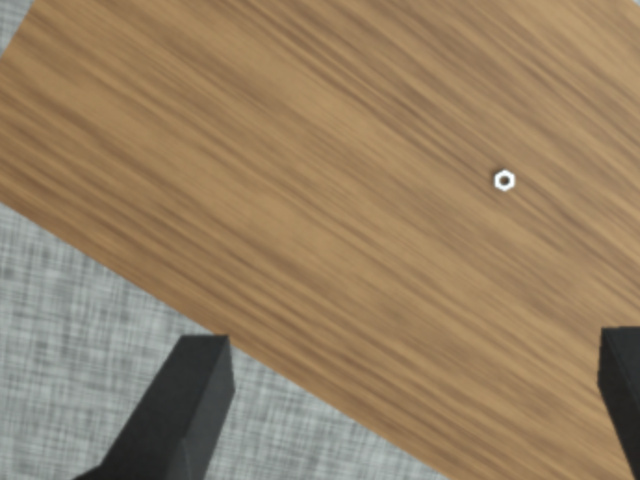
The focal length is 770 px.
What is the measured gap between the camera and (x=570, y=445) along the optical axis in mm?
465

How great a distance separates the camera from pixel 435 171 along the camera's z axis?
1.339ft

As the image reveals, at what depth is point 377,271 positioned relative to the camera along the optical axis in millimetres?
433

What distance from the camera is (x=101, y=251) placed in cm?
44.3

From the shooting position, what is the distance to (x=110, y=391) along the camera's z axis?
477 millimetres

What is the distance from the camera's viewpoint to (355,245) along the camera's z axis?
0.428m

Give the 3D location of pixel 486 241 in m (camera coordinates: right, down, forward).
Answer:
(0.092, 0.001, 0.421)

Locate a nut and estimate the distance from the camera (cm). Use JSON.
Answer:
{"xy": [499, 175], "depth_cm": 40.0}

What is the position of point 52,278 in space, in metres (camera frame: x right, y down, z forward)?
(-0.145, 0.021, 0.452)

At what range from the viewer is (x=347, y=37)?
0.386 meters

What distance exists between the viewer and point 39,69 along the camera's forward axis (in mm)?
408
